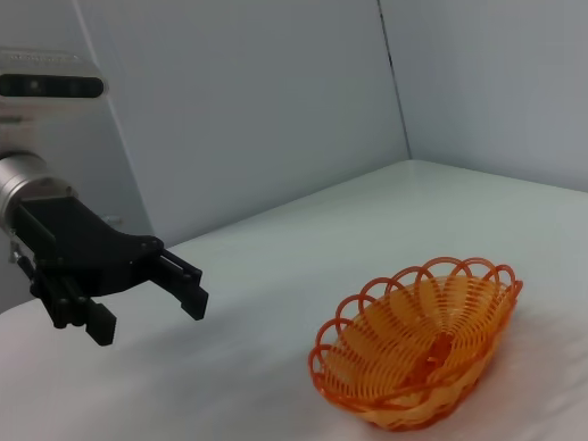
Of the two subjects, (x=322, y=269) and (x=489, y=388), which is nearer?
(x=489, y=388)

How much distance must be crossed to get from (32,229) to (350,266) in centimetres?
31.1

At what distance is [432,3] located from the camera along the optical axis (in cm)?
84.9

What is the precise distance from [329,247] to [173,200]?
0.27 metres

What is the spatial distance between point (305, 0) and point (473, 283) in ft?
1.80

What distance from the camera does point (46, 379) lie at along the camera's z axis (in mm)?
628

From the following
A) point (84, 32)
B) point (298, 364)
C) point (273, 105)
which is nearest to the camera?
point (298, 364)

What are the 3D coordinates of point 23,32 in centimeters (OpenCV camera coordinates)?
(-43.9, -30.7, 114.7)

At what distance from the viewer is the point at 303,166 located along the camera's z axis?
3.199ft

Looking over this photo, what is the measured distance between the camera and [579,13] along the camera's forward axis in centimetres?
64.4

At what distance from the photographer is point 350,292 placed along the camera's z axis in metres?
0.63

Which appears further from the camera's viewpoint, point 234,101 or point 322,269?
point 234,101

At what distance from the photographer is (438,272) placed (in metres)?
0.62

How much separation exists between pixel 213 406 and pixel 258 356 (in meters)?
0.07

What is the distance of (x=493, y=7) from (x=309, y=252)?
33.9 centimetres

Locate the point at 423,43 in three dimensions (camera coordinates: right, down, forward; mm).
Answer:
(171, -233, 898)

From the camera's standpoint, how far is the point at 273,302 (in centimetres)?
65.1

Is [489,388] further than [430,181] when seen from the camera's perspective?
No

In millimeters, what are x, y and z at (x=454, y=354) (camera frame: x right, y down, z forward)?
(107, 89, 458)

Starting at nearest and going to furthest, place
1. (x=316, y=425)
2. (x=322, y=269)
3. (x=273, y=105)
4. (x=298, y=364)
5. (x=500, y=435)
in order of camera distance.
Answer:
(x=500, y=435) < (x=316, y=425) < (x=298, y=364) < (x=322, y=269) < (x=273, y=105)

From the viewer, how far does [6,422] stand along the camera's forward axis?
57.0 cm

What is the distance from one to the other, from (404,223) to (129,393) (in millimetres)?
351

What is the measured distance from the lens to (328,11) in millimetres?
937
